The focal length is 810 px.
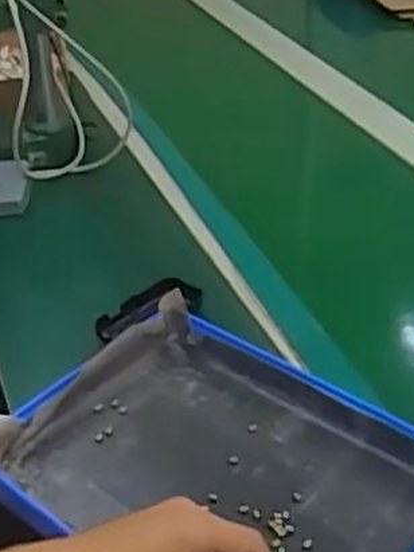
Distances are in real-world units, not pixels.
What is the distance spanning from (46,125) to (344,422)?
2.150 ft

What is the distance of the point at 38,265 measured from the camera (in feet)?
3.11

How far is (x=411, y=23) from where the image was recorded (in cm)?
170.7

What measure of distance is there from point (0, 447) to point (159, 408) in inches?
5.43

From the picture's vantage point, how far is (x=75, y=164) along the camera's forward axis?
1105 millimetres

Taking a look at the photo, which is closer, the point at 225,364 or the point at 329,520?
the point at 329,520

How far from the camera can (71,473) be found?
2.179 ft

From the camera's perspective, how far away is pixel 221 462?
2.188ft

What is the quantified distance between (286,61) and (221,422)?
94.6cm

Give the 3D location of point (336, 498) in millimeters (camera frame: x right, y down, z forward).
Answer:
(101, 173, 629)

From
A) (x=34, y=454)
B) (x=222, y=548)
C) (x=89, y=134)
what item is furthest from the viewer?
(x=89, y=134)

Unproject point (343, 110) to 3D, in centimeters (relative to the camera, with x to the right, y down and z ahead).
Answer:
(22.3, -27.0, 130.4)

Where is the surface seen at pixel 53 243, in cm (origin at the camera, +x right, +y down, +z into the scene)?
(-18.3, -3.9, 97.9)

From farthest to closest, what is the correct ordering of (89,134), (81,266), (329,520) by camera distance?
(89,134) → (81,266) → (329,520)

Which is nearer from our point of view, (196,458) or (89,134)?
(196,458)

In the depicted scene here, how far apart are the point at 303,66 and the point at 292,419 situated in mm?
910

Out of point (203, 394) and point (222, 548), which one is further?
point (203, 394)

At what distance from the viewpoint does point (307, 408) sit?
70.8 cm

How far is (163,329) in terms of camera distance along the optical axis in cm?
77.7

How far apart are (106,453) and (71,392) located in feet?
0.23

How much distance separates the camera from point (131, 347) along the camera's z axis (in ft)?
2.50

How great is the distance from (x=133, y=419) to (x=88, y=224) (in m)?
0.36

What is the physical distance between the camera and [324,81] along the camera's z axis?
1403 mm
